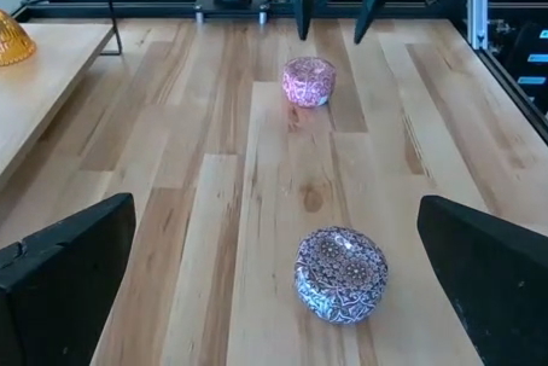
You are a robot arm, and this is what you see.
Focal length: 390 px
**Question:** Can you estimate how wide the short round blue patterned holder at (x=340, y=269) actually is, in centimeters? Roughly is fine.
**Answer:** 6 cm

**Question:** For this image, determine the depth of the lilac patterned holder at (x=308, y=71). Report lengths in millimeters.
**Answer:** 459 mm

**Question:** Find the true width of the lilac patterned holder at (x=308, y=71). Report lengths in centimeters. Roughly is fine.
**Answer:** 6 cm

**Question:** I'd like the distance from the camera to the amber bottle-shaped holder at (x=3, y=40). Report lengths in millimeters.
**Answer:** 476 mm

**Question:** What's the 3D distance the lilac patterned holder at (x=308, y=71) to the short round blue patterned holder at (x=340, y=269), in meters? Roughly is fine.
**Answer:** 0.26 m

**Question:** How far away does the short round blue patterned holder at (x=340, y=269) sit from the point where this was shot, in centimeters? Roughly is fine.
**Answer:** 26 cm

